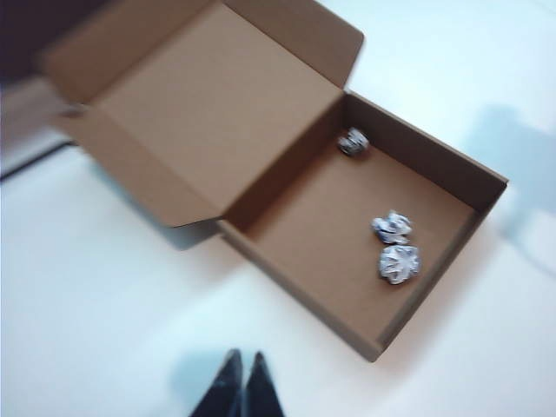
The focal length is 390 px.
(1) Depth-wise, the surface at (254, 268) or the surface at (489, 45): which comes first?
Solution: the surface at (254, 268)
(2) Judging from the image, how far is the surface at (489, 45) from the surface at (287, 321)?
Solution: around 451mm
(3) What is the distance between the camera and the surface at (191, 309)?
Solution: around 402mm
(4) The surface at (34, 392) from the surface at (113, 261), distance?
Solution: around 140mm
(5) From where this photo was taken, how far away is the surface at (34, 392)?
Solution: around 376mm
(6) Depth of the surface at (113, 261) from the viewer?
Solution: around 429mm
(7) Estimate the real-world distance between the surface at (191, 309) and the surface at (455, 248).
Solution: around 272mm
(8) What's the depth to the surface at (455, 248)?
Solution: around 394mm
